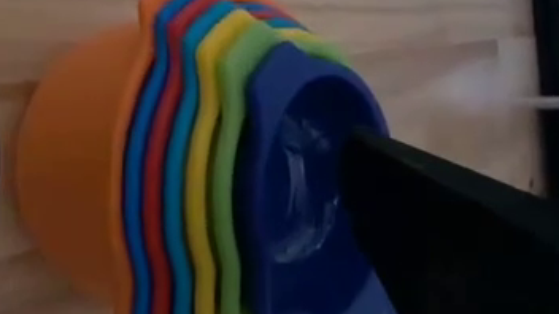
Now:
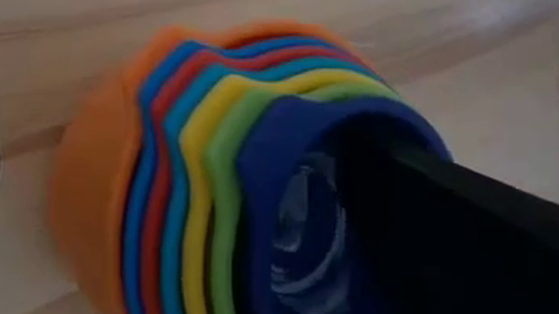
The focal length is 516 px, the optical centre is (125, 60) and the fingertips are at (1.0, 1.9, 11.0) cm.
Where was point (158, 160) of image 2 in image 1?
[169, 74]
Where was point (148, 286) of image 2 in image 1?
[150, 196]
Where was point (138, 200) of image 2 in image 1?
[146, 114]
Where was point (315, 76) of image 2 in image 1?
[300, 35]
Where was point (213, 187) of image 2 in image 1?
[223, 96]
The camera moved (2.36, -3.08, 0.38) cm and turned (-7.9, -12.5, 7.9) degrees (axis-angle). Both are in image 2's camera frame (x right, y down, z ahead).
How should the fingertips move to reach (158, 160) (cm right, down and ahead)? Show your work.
Match in image 1: (169, 74)
Lens distortion: small
Corrected for the turn = (169, 74) rotated by (7.9, 12.5, -7.9) degrees = (284, -13)
Disparity in y = -13 - 160 = -173 px
Pixels from centre = -13 - 60 = -73 px
Depth = (focal length * move down - pixels from centre * move ahead) / disparity = (516 * (-3.08) - (-73) * 0.38) / (-173) = (-1589.28 - (-27.74)) / (-173) = -1561.54 / (-173) = 9.0 cm
Right of the camera = (x - centre x) * depth / focal length = (158 - 125) * 9.0 / 516 = 0.6 cm
Down from the camera = (y - centre y) * depth / focal length = (160 - 60) * 9.0 / 516 = 1.7 cm
Offset = (right, down, depth) - fingertips = (0.6, 1.7, 9.0) - (1.0, 1.9, 11.0) = (-0.4, -0.2, -2.0) cm
If I closed now, would that point be between the fingertips? yes
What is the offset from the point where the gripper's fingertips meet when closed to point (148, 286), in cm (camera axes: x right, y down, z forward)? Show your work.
Match in image 1: (150, 196)
Lens distortion: small
Corrected for the turn = (150, 196) rotated by (7.9, 12.5, -7.9) degrees = (278, 113)
Disparity in y = 113 - 286 = -173 px
Pixels from centre = 113 - 60 = 53 px
Depth = (focal length * move down - pixels from centre * move ahead) / disparity = (516 * (-3.08) - 53 * 0.38) / (-173) = (-1589.28 - 20.14) / (-173) = -1609.42 / (-173) = 9.3 cm
Right of the camera = (x - centre x) * depth / focal length = (148 - 125) * 9.3 / 516 = 0.4 cm
Down from the camera = (y - centre y) * depth / focal length = (286 - 60) * 9.3 / 516 = 4.1 cm
Offset = (right, down, depth) - fingertips = (0.4, 4.1, 9.3) - (1.0, 1.9, 11.0) = (-0.6, 2.2, -1.7) cm
If I closed now, would that point be between the fingertips? maybe
